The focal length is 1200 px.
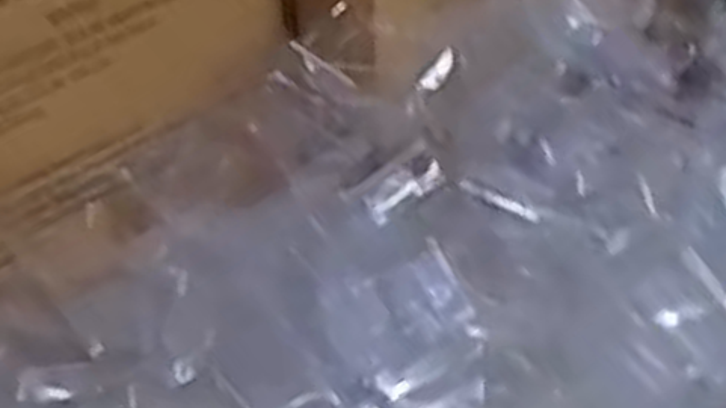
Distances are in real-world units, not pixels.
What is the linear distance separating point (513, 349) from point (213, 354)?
0.161 meters

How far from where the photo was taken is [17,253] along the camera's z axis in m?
0.685

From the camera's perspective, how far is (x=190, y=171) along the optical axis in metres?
0.752

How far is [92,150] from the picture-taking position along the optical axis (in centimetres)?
69.7

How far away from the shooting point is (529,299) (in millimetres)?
648

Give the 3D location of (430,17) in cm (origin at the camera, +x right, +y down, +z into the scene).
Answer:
(4.2, -11.2, 74.2)

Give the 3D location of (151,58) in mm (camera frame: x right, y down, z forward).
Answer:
(-120, -82, 706)

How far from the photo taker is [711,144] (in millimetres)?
738

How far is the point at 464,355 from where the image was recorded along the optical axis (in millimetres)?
628

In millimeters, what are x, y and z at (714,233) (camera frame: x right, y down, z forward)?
(225, 19, 760)

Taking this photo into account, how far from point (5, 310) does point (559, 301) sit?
0.303 meters

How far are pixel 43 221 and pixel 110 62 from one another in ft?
0.316

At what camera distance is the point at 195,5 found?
715mm

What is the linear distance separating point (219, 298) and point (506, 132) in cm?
20.8

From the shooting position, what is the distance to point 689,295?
0.660m

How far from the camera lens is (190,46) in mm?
724

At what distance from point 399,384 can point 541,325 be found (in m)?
0.084
